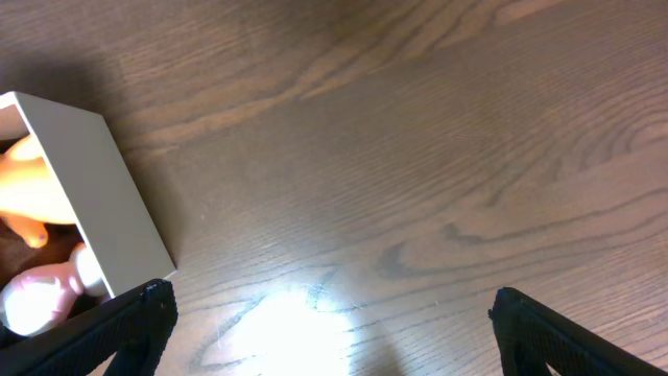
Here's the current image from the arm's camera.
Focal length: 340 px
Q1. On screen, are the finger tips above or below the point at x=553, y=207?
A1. Below

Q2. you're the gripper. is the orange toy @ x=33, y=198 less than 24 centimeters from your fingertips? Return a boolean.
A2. False

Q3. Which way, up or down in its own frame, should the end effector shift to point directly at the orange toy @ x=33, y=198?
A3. Down

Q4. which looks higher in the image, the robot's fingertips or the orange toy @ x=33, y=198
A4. The orange toy @ x=33, y=198

